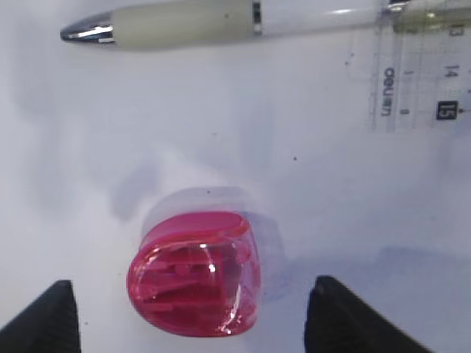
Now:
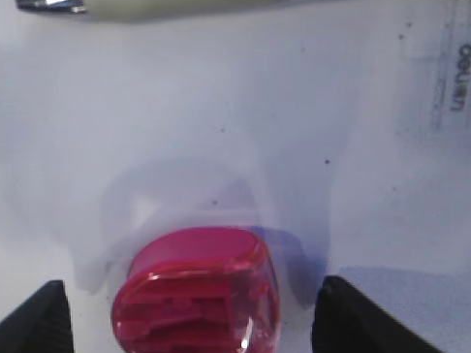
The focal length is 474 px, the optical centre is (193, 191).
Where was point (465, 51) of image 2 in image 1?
[389, 73]
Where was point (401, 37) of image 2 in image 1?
[347, 63]
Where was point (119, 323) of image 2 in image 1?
[132, 287]
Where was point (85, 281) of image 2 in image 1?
[100, 261]
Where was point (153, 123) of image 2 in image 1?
[160, 129]
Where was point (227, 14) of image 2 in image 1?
[217, 46]
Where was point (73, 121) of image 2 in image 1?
[96, 127]
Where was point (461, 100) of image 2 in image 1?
[388, 108]
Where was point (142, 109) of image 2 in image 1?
[152, 117]
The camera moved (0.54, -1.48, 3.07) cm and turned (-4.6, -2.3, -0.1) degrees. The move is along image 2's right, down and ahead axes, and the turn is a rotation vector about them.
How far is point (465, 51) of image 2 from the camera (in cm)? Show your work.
Match in image 1: (389, 73)
Lens distortion: small
Without the rotation = (389, 73) rotated by (4.6, 2.3, 0.1) degrees = (417, 30)
Shift in x = 417 - 465 = -48 px
Pixels from centre = 417 - 193 = 224 px
Depth = (focal length * move right - pixels from centre * move ahead) / shift = (474 * 0.54 - 224 * 3.07) / (-48) = (255.96 - 687.68) / (-48) = -431.72 / (-48) = 9.0 cm
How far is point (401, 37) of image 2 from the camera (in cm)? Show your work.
Match in image 1: (347, 63)
Lens distortion: small
Without the rotation = (347, 63) rotated by (4.6, 2.3, 0.1) degrees = (373, 19)
Shift in x = 373 - 401 = -28 px
Pixels from centre = 373 - 193 = 180 px
Depth = (focal length * move right - pixels from centre * move ahead) / shift = (474 * 0.54 - 180 * 3.07) / (-28) = (255.96 - 552.6) / (-28) = -296.64 / (-28) = 10.6 cm
